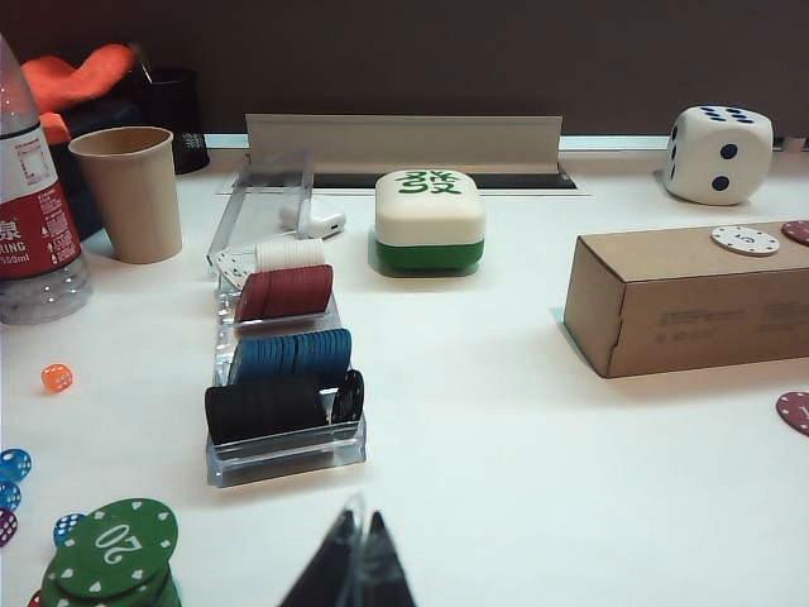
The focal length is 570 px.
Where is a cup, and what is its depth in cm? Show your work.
Position in the image: (128, 167)
Edge pixels: (119, 128), (130, 262)
Span in the image = sqrt((130 - 119)**2 + (262 - 128)**2) = 134 px
True span ~ 10.6 cm
Distance = focal length * true span / span in the image = 570 * 10.6 / 134 = 45.1 cm
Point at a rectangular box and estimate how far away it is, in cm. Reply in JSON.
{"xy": [661, 300], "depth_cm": 32.5}
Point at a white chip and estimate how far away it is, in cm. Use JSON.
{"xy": [746, 240], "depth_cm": 35.5}
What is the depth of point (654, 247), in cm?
35.2
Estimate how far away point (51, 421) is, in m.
0.311
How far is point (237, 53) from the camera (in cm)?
64.6
